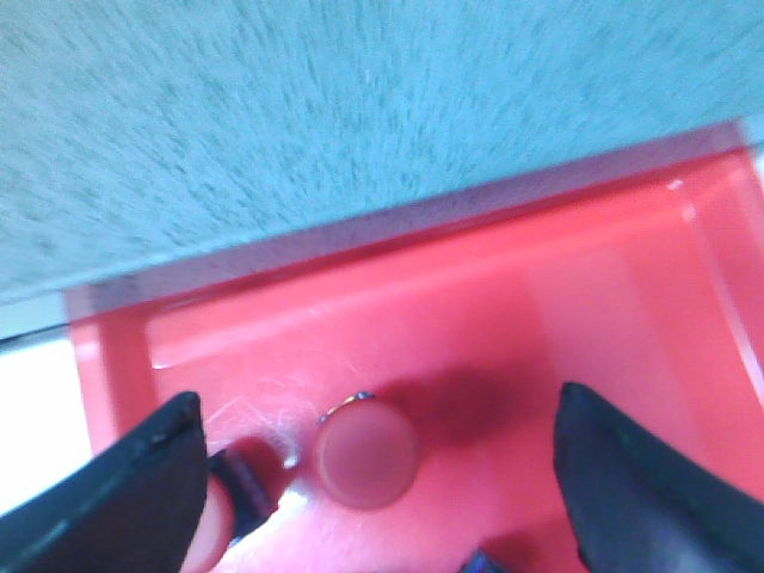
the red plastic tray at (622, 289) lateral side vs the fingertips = right
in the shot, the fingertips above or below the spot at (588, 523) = above
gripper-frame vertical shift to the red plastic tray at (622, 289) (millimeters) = 42 down
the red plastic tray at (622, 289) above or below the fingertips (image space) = above
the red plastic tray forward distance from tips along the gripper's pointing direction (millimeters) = 181
